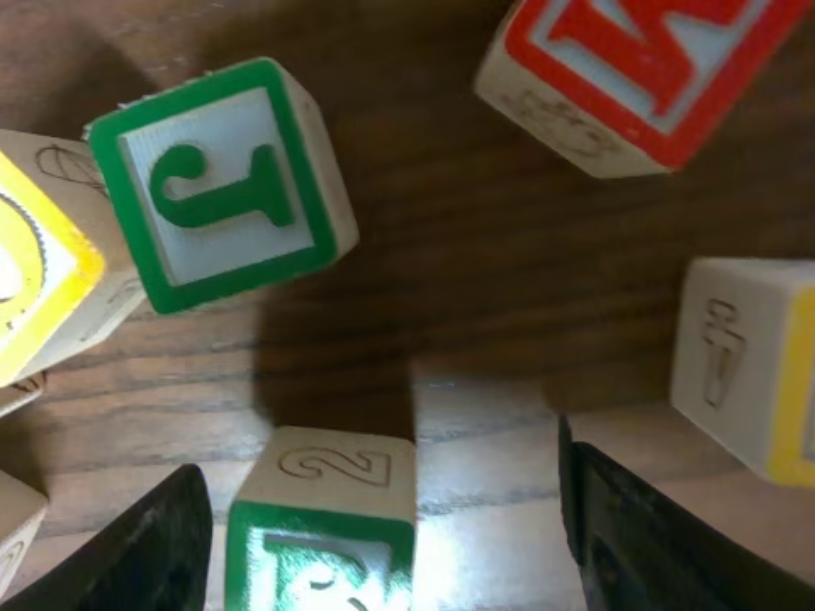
Turning the picture a quarter turn clockwise, is the block seen at (214, 151) then below or above the cube seen at (795, 367)? Answer: Above
To grab the cube seen at (795, 367) from the side while staying clear of the block seen at (214, 151), approach from its right or left side, camera's view? Answer: Right
If the picture were flipped upside down, would the cube seen at (795, 367) be below the block seen at (214, 151)? Answer: No
